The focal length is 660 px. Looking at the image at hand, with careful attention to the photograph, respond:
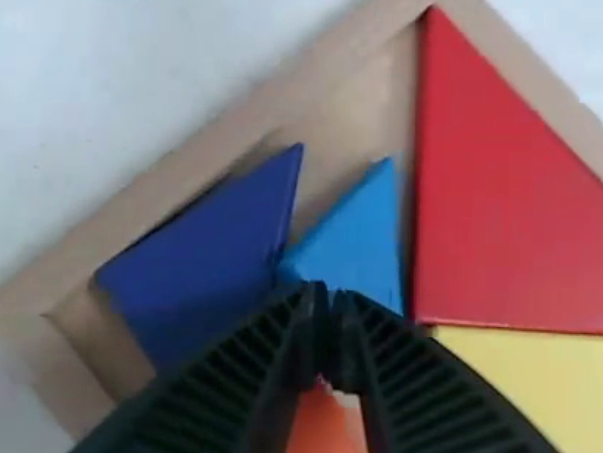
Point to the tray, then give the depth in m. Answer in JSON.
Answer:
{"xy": [216, 145], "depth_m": 0.142}

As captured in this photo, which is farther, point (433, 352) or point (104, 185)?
point (104, 185)

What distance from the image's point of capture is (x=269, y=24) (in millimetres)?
148

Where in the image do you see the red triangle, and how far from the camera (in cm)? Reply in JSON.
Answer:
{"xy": [521, 213], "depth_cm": 13.7}

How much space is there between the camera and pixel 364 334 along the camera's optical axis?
0.110 metres

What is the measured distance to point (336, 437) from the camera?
13.0 centimetres

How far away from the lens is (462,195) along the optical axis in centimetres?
13.7

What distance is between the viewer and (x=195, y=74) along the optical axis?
0.146m

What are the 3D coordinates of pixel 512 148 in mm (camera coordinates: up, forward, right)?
(17, 139, 45)

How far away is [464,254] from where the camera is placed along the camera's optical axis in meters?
0.135

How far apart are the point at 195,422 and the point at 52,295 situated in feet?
0.188

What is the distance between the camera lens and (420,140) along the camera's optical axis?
0.462ft

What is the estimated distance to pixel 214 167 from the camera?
141mm

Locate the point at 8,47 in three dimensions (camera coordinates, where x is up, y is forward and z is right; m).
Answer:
(0.038, 0.146, -0.062)

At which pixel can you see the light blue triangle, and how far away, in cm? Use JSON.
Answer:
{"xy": [358, 242], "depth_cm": 13.4}

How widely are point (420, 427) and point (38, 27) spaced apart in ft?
0.380

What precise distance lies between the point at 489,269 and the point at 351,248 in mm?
29

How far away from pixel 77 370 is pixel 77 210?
0.105 ft

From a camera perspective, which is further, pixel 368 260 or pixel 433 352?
pixel 368 260
